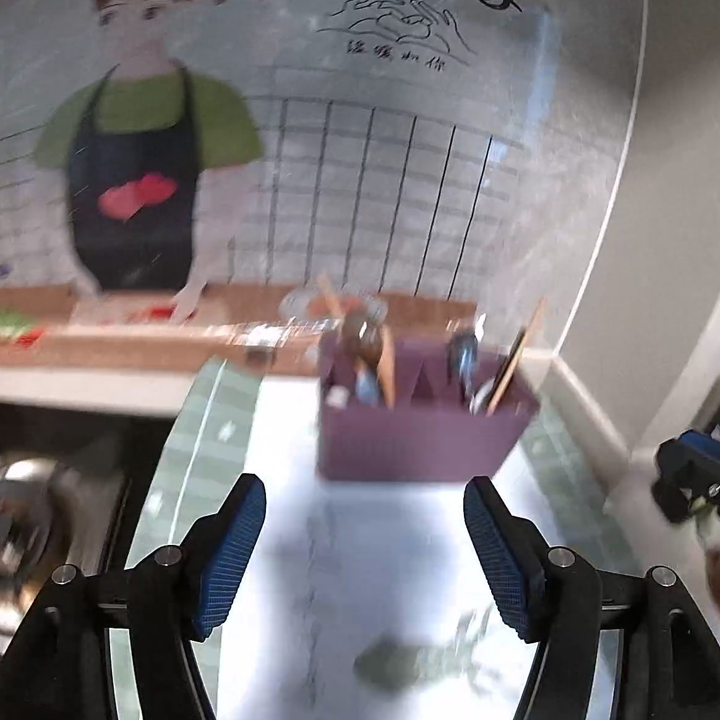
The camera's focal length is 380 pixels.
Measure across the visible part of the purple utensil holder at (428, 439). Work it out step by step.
Physical size ~ 12.9 cm
Opposite edges: (427, 481), (429, 341)
Size in pixels = sqrt((429 - 427)**2 + (481 - 341)**2) = 140 px
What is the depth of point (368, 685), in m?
0.195
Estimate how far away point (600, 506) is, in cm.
33.7
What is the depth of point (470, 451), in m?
0.320
